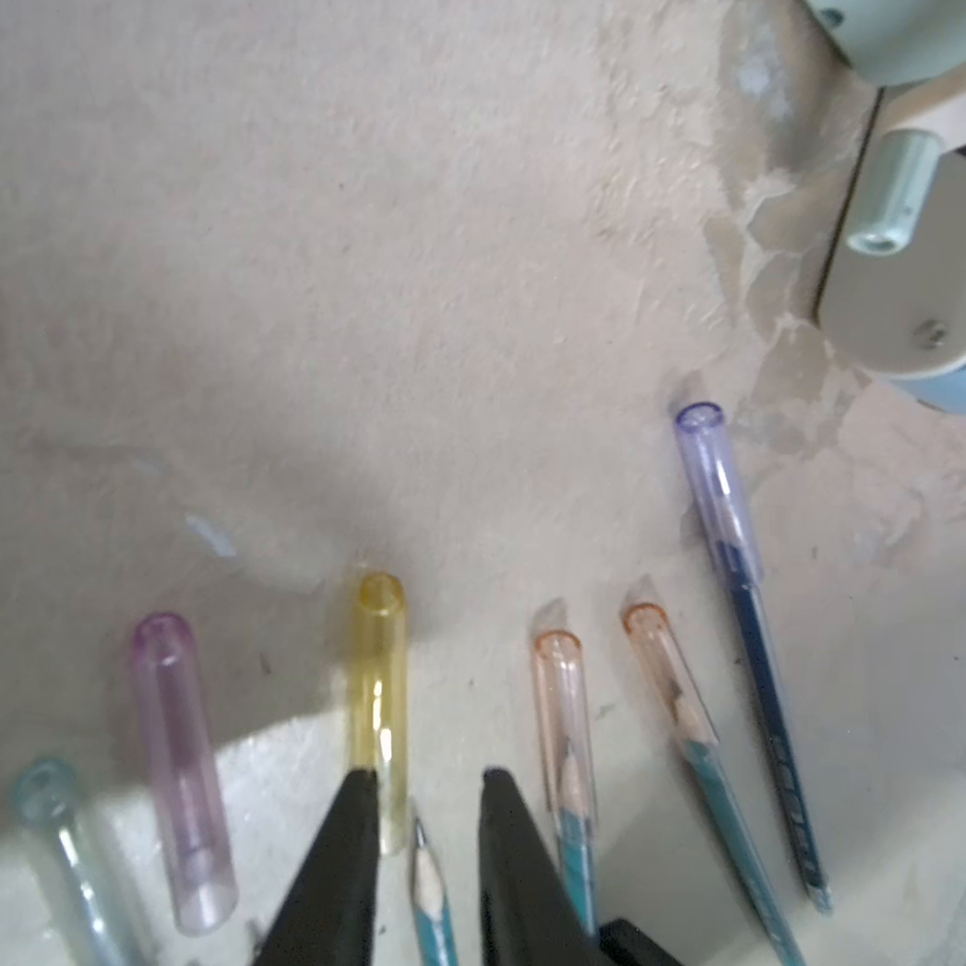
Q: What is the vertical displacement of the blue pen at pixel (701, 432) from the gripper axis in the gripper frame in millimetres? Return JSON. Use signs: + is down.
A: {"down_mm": -33}
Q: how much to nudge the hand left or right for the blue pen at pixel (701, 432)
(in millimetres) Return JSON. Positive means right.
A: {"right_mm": 55}
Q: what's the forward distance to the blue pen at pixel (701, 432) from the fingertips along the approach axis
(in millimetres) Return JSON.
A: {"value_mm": 55}
